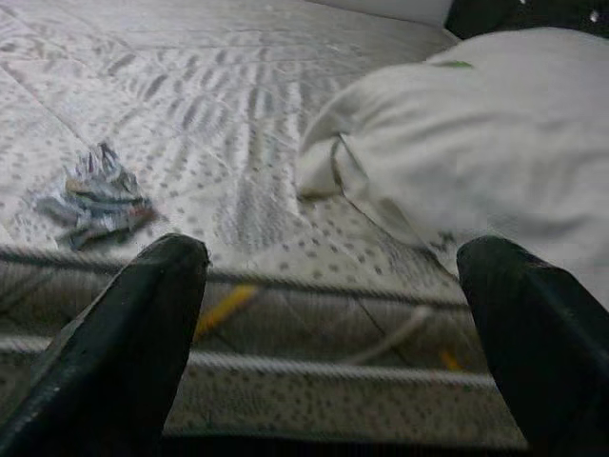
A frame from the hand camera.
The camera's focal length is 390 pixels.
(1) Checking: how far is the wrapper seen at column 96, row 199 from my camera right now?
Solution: 29.9 centimeters
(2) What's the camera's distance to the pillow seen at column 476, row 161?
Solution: 31.0 centimeters
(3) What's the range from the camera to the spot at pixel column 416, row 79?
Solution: 36.4 centimeters
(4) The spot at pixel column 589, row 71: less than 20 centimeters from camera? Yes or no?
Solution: no
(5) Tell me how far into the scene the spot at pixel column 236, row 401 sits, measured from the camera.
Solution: 34.1 centimeters
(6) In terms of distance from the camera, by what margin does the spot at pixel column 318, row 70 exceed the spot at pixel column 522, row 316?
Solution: 66.4 centimeters
